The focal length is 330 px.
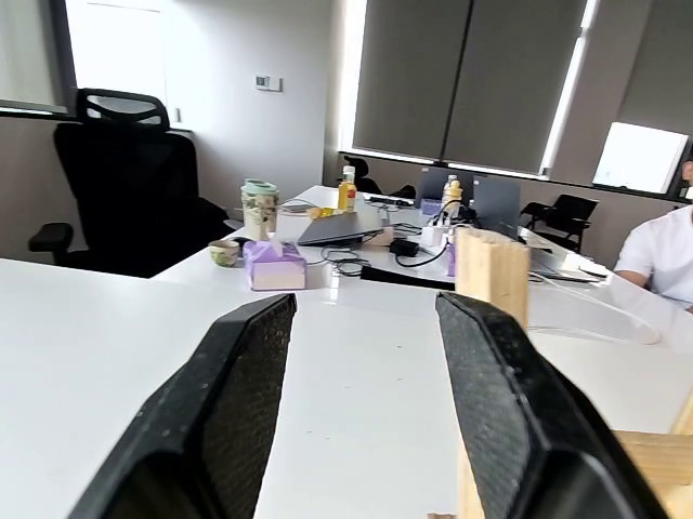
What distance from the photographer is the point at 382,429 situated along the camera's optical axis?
1.082 ft

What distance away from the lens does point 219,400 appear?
0.186 feet

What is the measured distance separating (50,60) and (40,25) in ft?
0.406

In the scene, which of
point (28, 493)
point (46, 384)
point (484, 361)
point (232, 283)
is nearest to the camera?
point (484, 361)

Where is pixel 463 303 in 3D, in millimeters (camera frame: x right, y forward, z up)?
(26, 82, -6)

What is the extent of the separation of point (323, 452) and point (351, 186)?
105.0 centimetres

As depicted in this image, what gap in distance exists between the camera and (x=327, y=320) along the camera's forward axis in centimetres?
51.7

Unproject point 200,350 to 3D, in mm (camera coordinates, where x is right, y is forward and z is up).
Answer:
(-31, 65, -14)

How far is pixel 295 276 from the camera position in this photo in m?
0.596

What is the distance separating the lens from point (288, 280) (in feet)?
1.948

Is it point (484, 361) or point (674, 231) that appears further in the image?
point (674, 231)

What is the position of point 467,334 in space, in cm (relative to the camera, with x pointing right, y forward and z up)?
(2.5, 7.6, -1.2)

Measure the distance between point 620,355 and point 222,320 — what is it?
26.31 inches

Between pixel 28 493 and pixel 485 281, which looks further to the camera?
pixel 28 493

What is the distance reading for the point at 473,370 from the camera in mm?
72

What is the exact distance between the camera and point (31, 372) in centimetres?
33.4

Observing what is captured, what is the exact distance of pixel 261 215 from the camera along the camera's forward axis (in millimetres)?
777

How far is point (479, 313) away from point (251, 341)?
0.165ft

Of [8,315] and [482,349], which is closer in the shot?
[482,349]

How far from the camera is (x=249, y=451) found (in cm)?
6.7

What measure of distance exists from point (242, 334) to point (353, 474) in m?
0.262

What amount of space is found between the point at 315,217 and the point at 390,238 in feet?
1.109

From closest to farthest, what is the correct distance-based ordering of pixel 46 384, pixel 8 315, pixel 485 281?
pixel 485 281, pixel 46 384, pixel 8 315
